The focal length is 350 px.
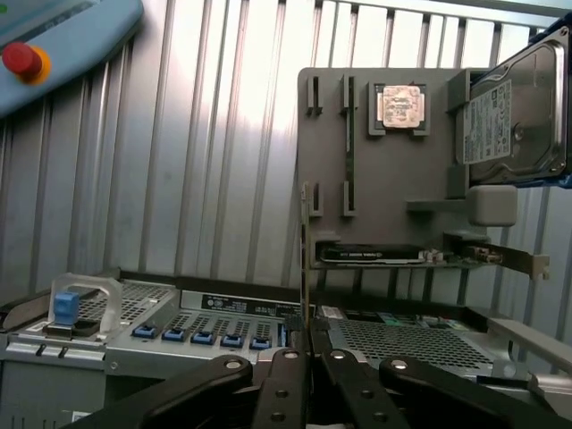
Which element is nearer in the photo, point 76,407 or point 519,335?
point 76,407

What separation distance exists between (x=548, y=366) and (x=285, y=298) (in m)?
0.229

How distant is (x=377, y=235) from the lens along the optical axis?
1.237ft

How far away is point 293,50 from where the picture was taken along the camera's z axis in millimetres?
380

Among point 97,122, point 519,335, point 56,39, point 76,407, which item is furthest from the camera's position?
point 97,122

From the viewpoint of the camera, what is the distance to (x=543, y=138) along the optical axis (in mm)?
248

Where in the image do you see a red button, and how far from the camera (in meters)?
[21,60], 0.320 meters

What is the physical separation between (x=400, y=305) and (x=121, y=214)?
31.8cm

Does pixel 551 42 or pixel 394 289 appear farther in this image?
pixel 394 289

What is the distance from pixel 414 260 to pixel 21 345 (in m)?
0.297

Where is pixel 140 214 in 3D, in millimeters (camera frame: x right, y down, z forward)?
(-157, -4, 382)

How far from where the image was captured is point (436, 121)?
376mm

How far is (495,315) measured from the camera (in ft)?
1.159

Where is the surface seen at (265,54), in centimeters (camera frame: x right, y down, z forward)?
(-2.1, -17.9, 38.0)

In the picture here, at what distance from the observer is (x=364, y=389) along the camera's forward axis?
86 millimetres

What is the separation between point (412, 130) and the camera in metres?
0.369

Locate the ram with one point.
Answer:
(305, 242)

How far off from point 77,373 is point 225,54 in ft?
1.070

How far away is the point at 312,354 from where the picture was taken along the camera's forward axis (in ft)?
0.386
